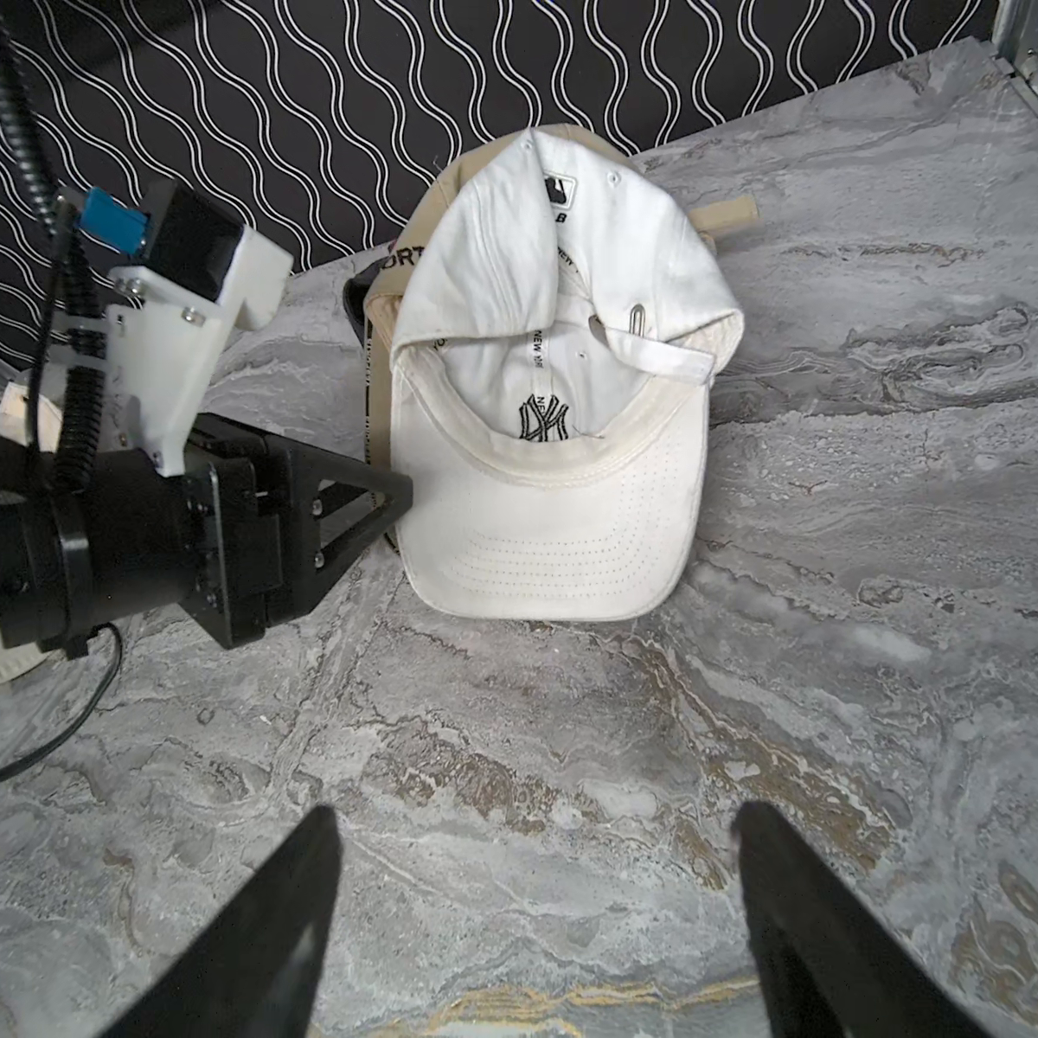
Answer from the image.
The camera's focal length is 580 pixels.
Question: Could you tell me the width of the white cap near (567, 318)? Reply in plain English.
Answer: Something like 178 mm.

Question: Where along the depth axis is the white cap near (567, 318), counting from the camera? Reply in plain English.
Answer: I'd estimate 357 mm.

